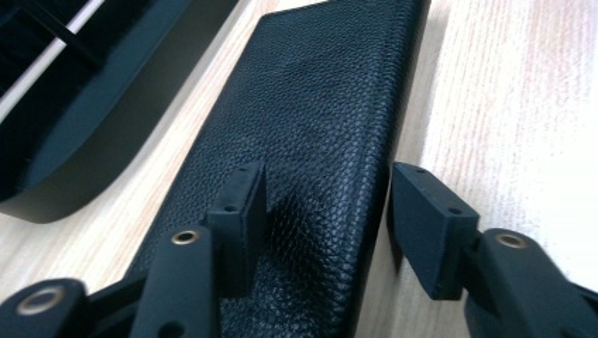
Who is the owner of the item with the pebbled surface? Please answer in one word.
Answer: Unknown
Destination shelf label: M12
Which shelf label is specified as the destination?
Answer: The specified destination shelf label is M12.
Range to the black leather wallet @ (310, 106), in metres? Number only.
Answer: 0.11
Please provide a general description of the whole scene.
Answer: A black item with a textured, leather-like surface lies on a light wood-grain surface, between the two dark fingers of a gripper. Part of a dark container with a rounded corner is visible at the upper left.
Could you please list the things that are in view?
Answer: The view contains a black leather-like item, a dark container, a light wood-grain surface and the two fingers of a gripper.
